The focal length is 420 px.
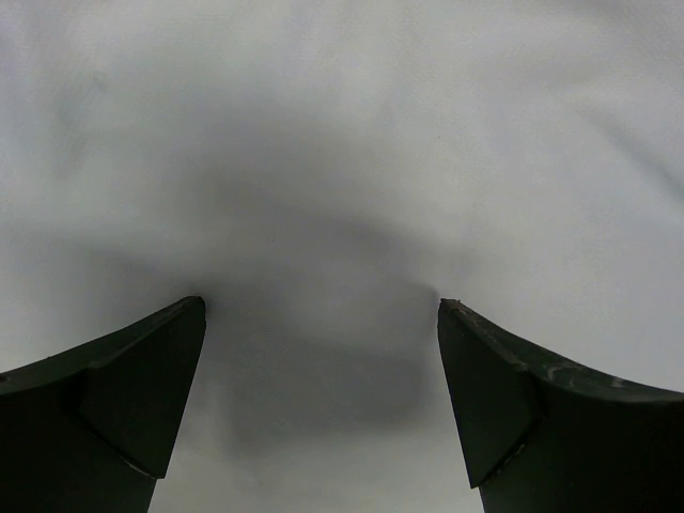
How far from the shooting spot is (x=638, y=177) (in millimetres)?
150

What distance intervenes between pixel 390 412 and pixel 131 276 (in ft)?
0.370

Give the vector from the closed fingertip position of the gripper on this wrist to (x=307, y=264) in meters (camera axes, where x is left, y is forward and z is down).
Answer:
(0.004, 0.002, -0.015)

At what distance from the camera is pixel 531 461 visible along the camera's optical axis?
0.254ft

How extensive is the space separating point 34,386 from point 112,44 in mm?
106

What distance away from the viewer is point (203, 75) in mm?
131

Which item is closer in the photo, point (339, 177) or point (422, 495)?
point (339, 177)

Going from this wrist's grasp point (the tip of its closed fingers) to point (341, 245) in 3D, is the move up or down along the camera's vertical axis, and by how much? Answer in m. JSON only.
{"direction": "up", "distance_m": 0.022}

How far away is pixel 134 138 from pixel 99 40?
3.0 cm

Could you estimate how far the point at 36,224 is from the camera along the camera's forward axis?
0.462 ft

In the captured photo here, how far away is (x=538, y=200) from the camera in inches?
5.90

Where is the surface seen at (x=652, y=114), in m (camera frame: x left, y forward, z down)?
(-0.111, 0.144, -0.051)

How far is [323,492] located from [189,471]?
57 mm

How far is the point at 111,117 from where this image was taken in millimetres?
133

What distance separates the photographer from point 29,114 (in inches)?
5.16

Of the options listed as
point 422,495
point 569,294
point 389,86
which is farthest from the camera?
point 422,495

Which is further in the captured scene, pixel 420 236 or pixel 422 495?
pixel 422 495

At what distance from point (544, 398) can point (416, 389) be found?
0.329 ft

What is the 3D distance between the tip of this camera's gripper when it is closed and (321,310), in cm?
0.7

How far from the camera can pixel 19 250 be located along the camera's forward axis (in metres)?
0.143

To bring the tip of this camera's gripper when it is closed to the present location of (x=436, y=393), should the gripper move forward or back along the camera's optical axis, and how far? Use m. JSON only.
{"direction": "forward", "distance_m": 0.021}

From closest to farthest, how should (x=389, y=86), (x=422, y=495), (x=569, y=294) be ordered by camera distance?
(x=389, y=86), (x=569, y=294), (x=422, y=495)

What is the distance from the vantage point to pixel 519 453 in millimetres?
83

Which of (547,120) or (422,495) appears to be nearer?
(547,120)

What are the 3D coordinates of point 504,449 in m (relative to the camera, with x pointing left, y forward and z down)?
(-0.037, 0.090, 0.041)

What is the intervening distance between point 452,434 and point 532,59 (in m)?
0.146

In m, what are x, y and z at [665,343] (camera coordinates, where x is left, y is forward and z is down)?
(-0.136, 0.171, 0.034)
